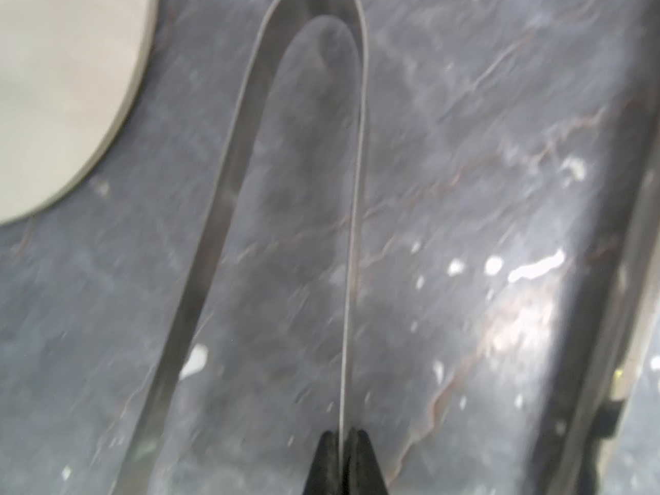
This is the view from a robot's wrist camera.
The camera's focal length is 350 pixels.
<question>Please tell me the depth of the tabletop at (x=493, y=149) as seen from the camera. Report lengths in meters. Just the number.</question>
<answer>0.082</answer>
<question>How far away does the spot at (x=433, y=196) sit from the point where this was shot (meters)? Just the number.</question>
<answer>0.086</answer>
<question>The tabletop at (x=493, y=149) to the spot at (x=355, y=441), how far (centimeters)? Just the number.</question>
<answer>7.5</answer>
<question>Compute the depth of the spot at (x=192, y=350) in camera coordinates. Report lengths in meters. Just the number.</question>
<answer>0.104</answer>
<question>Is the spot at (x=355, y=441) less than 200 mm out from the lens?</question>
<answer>yes</answer>
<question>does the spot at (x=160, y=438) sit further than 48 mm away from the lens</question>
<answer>yes</answer>
